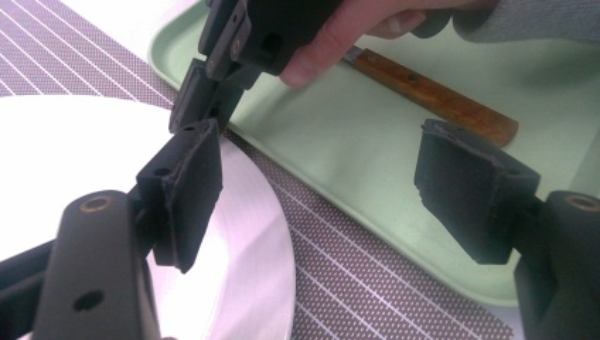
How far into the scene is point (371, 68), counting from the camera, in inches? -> 7.3 inches.
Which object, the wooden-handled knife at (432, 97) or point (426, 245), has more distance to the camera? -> The wooden-handled knife at (432, 97).
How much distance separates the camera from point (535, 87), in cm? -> 18.1 centimetres.
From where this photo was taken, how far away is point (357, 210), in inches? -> 6.1 inches.
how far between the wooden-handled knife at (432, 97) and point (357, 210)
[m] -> 0.078 metres.
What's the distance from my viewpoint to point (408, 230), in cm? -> 14.9 centimetres.
